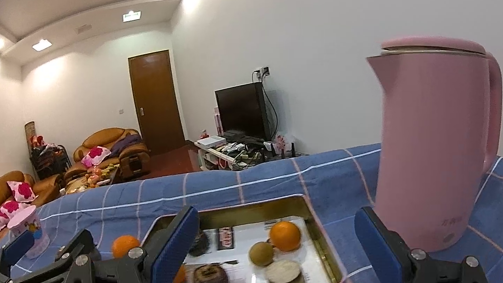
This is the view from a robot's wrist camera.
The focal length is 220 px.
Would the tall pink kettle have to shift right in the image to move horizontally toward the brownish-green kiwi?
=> no
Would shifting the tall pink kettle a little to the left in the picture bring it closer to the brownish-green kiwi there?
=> yes
